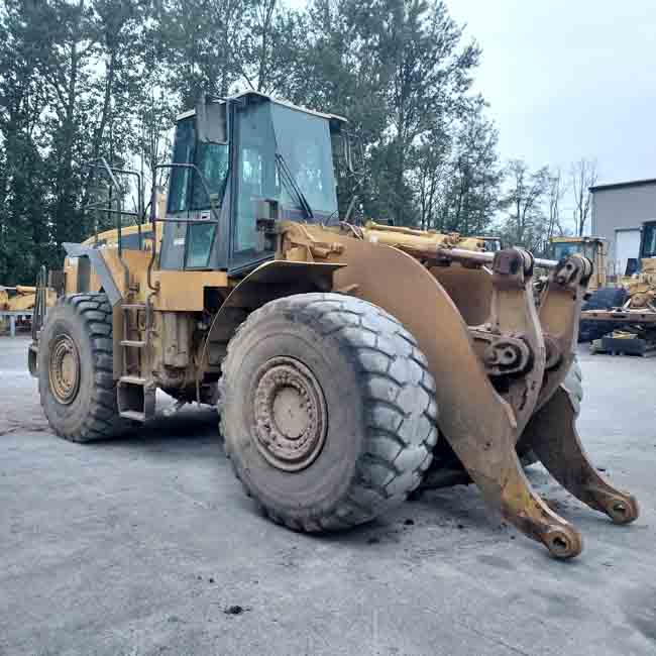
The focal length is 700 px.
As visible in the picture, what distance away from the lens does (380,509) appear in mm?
3576

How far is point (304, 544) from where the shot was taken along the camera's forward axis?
3686 mm

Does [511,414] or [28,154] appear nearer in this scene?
[511,414]

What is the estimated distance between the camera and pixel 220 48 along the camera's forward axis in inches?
1089

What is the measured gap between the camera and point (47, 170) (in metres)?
25.5

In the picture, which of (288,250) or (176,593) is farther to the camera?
(288,250)

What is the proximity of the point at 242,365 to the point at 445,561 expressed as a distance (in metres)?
1.65

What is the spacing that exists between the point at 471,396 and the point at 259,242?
2.13m

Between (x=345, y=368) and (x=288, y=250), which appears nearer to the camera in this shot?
(x=345, y=368)

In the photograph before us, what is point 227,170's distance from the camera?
220 inches

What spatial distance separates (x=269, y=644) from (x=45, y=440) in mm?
4373

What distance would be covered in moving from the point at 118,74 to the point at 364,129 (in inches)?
390

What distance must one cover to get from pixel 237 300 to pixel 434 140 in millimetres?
26697

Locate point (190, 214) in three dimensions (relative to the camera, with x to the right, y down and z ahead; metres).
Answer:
(-1.19, -0.98, 6.08)

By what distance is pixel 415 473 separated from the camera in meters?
3.58

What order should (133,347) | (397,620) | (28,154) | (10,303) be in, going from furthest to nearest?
(28,154) → (10,303) → (133,347) → (397,620)

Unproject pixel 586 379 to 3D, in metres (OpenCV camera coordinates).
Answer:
(4.19, 0.84, 11.39)

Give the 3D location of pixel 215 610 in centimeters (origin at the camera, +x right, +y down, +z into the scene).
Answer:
(-46, 116, 290)

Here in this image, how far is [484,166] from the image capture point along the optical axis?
30.8 metres

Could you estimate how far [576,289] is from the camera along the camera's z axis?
393cm

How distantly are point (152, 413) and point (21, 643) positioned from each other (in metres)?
3.11

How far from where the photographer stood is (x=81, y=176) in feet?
85.1

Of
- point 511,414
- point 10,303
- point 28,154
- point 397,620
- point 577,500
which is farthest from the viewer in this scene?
point 28,154
